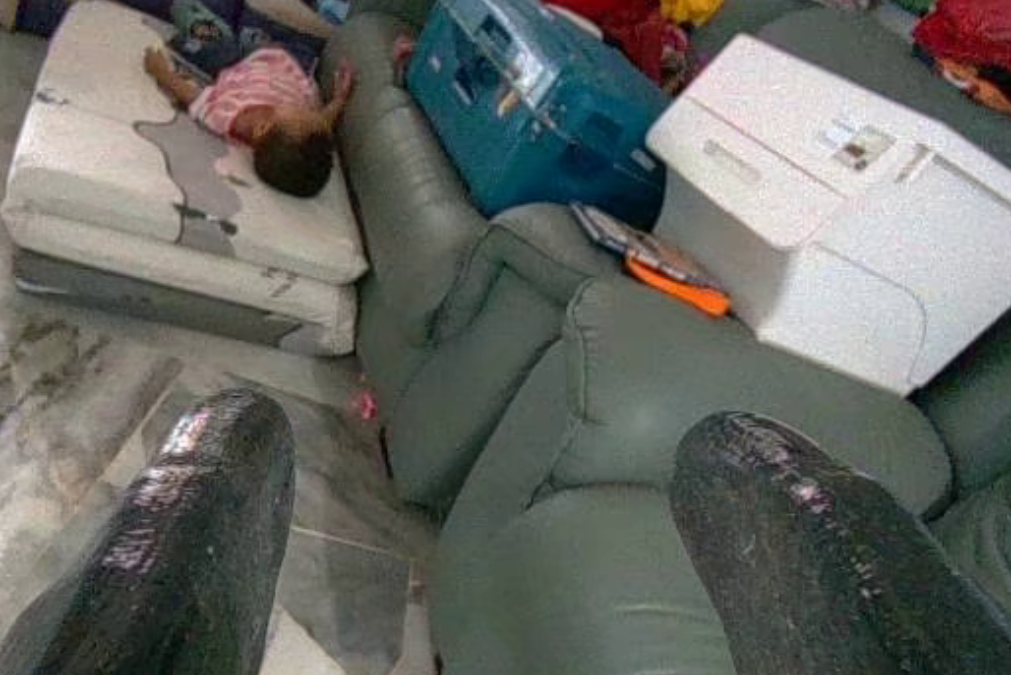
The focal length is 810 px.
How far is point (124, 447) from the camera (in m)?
1.097
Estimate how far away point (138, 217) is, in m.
1.214
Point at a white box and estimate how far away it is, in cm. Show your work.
Pixel: (864, 235)
Edges: (785, 348), (895, 102)
Size in the image = sqrt((895 - 785)^2 + (348 - 102)^2) = 269 px
Real size: about 28.5 cm
Depth = focal length * real size / size in the image = 810 * 28.5 / 269 = 85.8 cm
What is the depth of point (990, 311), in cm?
99.6
